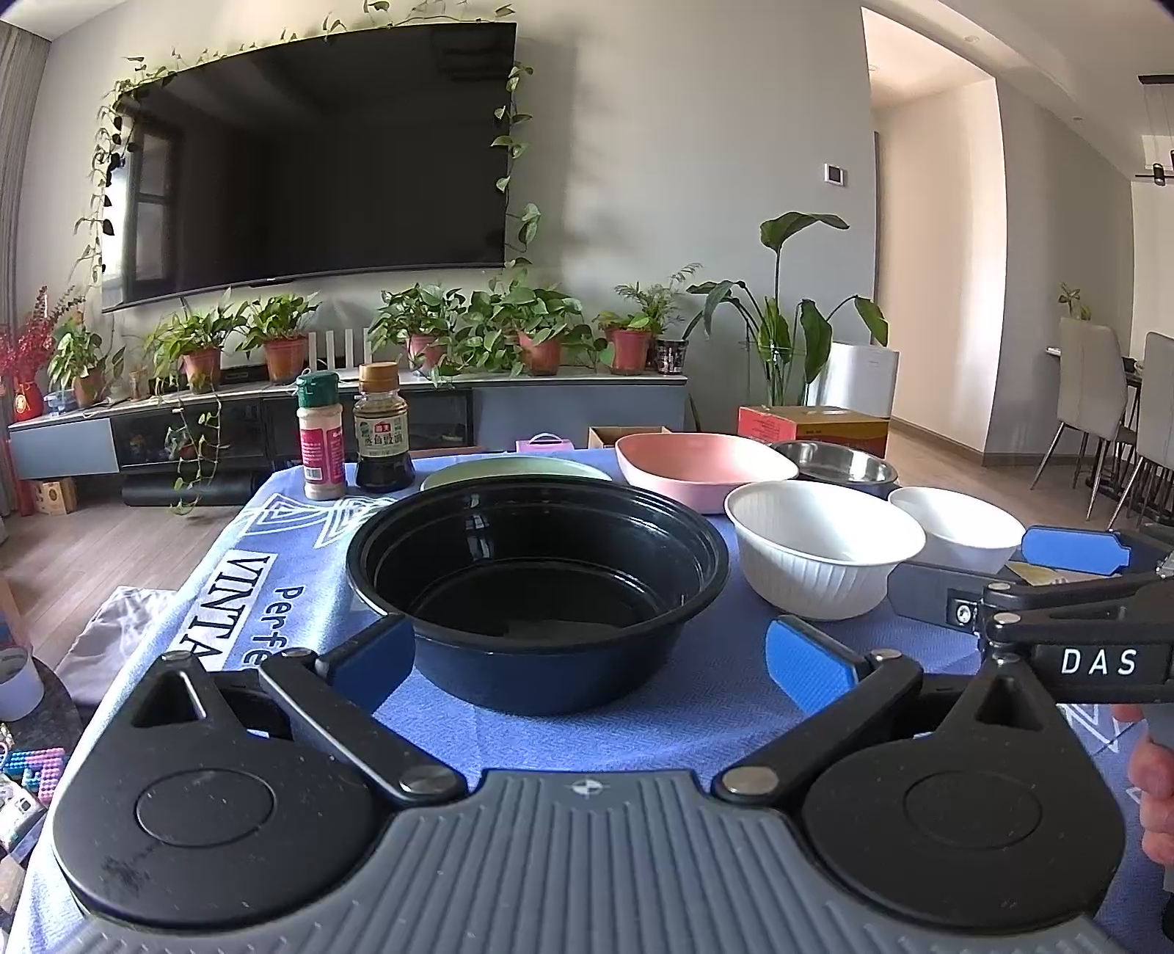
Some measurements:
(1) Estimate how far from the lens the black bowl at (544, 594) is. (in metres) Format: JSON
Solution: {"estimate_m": 0.263}
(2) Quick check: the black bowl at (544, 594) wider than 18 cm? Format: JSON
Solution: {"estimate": false}
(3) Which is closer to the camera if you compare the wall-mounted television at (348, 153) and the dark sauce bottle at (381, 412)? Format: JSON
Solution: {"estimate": "dark sauce bottle"}
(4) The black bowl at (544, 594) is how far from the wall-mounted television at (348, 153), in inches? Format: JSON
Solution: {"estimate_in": 63.3}
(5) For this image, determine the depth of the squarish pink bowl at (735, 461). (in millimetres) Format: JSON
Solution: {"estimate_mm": 436}
